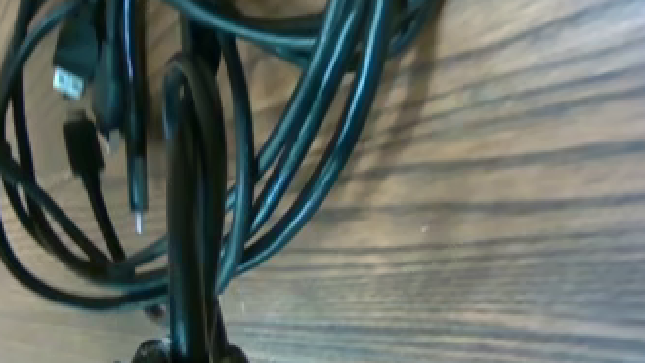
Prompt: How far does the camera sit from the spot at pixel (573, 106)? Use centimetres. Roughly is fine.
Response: 12

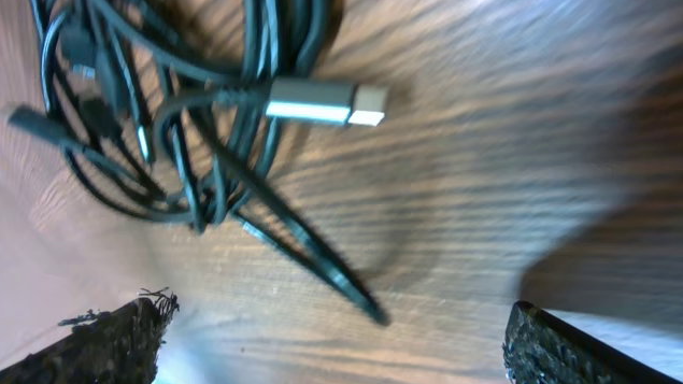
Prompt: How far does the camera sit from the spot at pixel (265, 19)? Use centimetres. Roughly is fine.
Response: 9

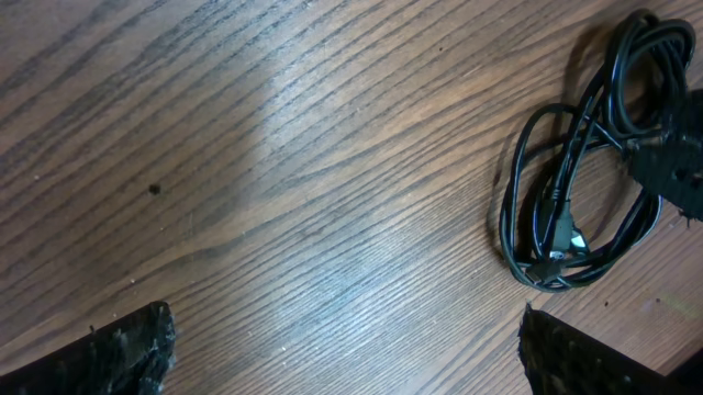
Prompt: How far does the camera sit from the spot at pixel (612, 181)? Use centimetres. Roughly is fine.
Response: 25

